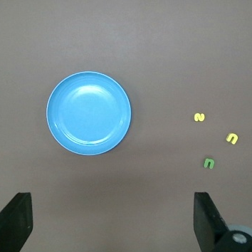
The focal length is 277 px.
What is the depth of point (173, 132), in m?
0.681
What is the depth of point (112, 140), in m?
0.662
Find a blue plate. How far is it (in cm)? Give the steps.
Location: (88, 113)
Opposite edges: (46, 113), (131, 113)
Size in pixels = 131 − 46 = 85 px
True size ≈ 19.9 cm
Distance = focal length × true size ÷ size in pixels = 277 × 19.9 ÷ 85 = 64.9 cm
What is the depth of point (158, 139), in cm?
68.1
